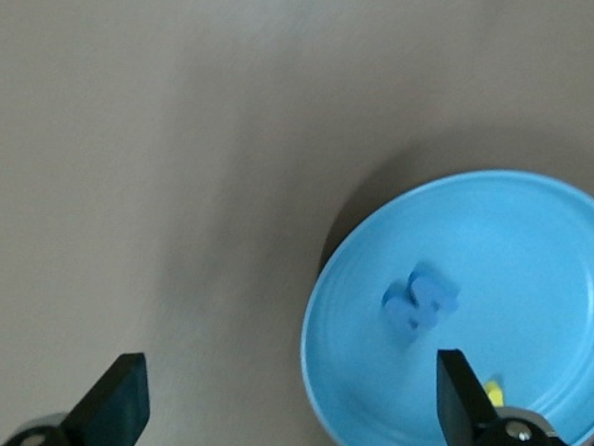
Relative to my gripper, is the blue plate @ (542, 270) on the left or the right?
Right.
Question for the scene: gripper goes 30cm ahead in its facing direction — is the blue plate @ (542, 270) still beyond it? (yes/no)
No.
